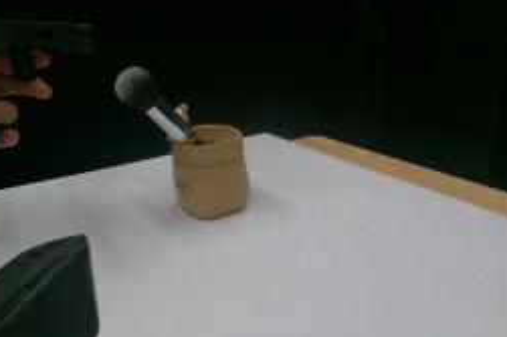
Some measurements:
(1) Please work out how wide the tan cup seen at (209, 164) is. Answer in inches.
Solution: 2.7
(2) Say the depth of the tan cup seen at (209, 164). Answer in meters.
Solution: 0.415
